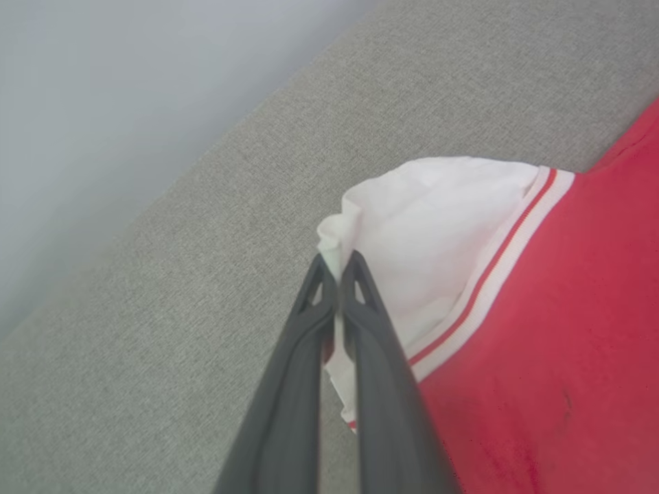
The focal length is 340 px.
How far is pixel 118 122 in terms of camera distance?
1.061ft

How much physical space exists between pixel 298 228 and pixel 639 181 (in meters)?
0.20

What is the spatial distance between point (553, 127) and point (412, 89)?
0.312ft

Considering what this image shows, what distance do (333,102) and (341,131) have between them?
0.094 ft

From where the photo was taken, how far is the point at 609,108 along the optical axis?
0.619 feet

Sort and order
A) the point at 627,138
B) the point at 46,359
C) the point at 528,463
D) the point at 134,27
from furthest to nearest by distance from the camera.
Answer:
1. the point at 134,27
2. the point at 46,359
3. the point at 627,138
4. the point at 528,463

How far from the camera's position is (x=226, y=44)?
325mm

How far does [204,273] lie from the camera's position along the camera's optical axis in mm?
218

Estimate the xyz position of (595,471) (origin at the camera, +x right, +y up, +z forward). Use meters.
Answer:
(0.124, -0.105, 0.144)

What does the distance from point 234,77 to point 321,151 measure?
19.8 cm

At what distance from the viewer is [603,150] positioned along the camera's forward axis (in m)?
0.18

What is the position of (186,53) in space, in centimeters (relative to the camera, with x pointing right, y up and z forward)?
(-13.4, 18.2, 31.2)

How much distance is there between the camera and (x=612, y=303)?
16.0 centimetres

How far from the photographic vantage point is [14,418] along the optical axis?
220 mm

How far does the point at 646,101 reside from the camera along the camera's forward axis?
185 millimetres

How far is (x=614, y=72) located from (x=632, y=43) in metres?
0.03

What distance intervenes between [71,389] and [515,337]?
0.869 ft

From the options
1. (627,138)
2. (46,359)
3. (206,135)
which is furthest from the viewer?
(206,135)

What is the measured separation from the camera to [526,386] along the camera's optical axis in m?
0.16

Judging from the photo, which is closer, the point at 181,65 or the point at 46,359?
the point at 46,359

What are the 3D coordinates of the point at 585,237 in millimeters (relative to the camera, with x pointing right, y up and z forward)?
(140, 5, 171)

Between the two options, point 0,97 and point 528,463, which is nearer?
point 528,463

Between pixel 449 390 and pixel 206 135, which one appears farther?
pixel 206 135
